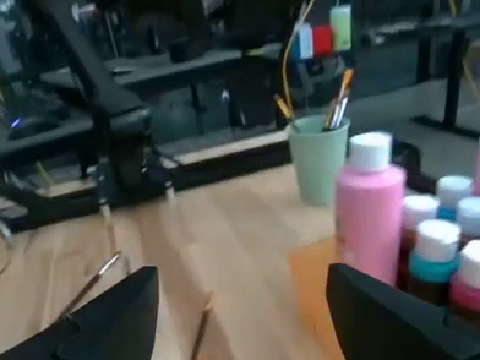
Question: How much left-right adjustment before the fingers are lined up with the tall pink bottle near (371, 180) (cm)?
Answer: It's 10.3 cm to the right.

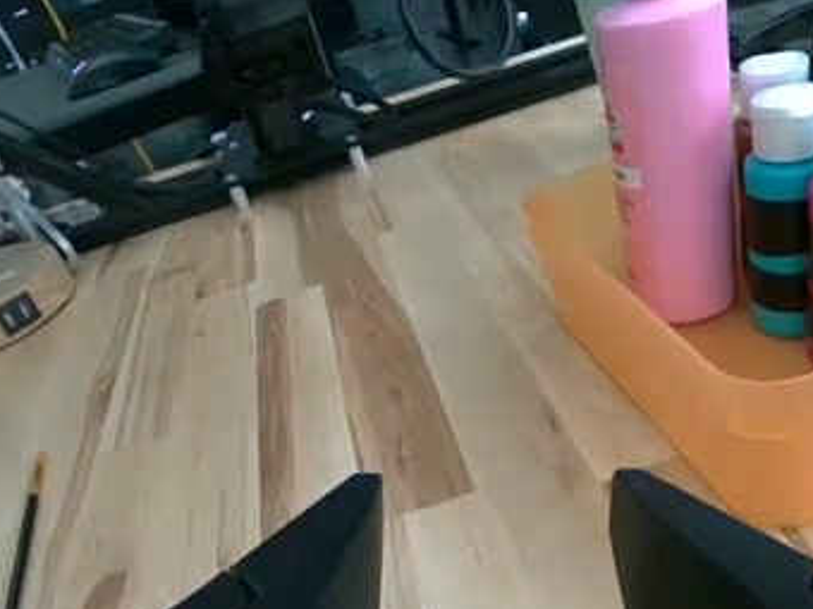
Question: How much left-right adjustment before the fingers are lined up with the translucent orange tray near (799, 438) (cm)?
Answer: It's 9.4 cm to the right.

